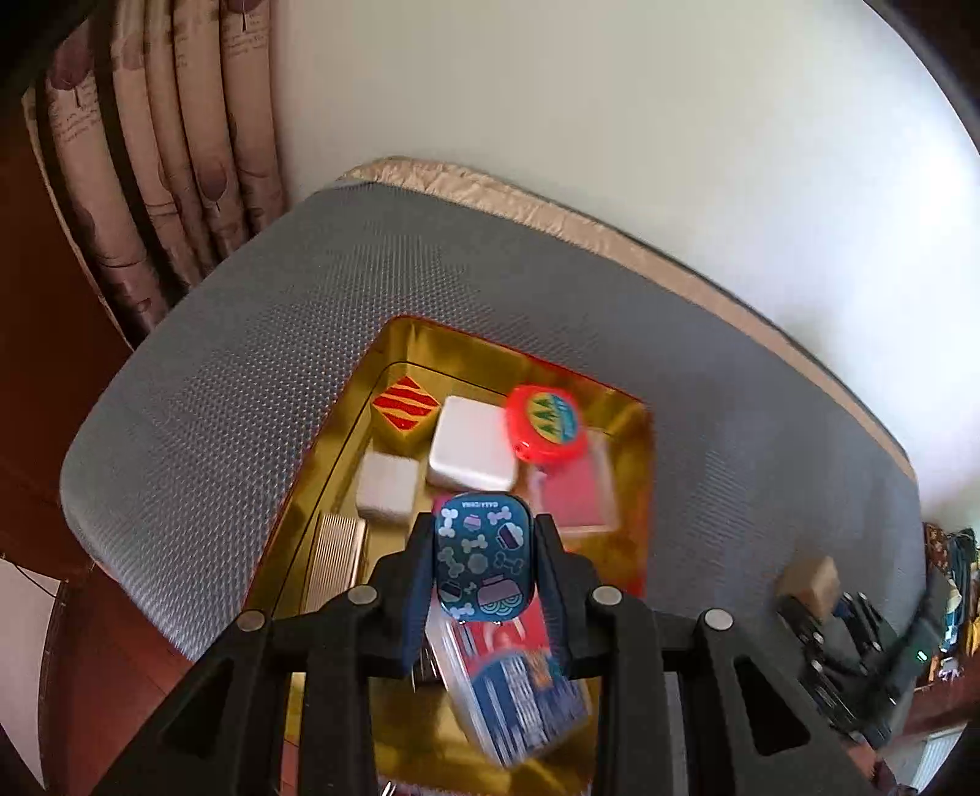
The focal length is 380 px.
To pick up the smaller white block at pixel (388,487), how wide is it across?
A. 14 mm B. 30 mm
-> B
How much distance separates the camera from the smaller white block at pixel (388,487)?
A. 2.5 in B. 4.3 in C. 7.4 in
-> C
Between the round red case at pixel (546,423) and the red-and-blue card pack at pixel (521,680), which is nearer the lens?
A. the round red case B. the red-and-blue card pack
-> B
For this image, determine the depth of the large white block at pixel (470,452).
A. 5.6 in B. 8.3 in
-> B
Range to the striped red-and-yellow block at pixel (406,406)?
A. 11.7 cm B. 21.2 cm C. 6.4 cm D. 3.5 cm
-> B
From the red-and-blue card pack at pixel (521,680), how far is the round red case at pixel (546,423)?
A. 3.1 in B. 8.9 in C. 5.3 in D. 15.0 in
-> C
